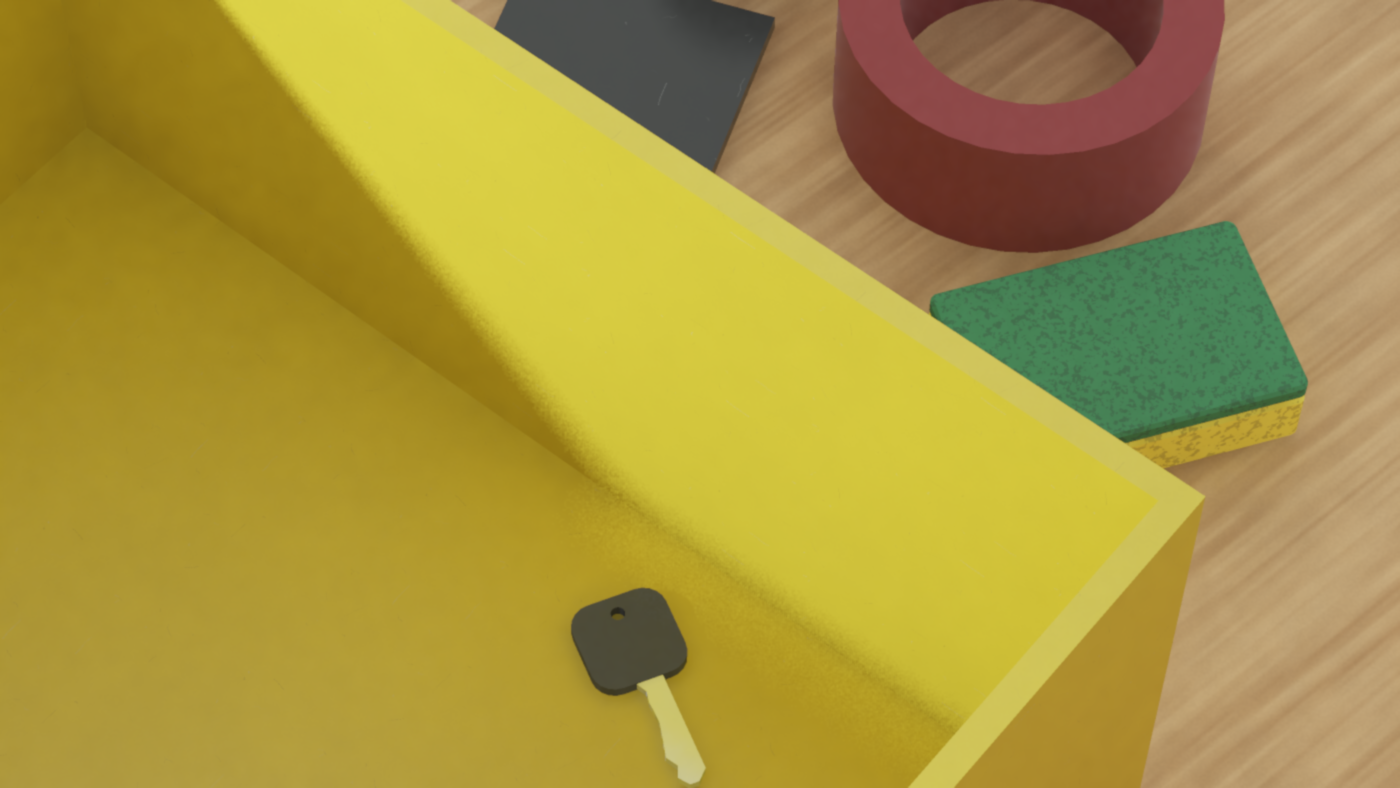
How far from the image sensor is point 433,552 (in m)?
1.079

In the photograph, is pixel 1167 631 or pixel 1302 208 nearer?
pixel 1167 631

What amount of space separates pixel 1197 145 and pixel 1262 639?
16.2 cm

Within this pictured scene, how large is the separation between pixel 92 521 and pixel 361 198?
0.118 meters

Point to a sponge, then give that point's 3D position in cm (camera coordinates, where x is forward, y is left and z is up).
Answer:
(1146, 342), at (109.0, -12.4, 1.4)

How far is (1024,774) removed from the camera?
0.902m

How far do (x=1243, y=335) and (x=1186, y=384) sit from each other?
24 mm

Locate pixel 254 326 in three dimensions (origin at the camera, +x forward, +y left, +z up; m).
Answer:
(1.119, 0.127, 0.019)

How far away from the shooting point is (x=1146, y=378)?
1.084 metres

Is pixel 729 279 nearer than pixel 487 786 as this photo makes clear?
Yes

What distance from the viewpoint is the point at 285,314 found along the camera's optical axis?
44.14 inches

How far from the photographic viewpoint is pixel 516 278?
1035mm

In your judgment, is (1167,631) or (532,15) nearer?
(1167,631)

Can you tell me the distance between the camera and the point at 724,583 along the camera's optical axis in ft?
3.524

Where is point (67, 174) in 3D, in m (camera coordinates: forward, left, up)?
(1.147, 0.185, 0.064)

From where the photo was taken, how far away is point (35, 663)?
1.059 m

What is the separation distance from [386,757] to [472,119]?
0.580ft

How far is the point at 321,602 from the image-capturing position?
107.0 cm
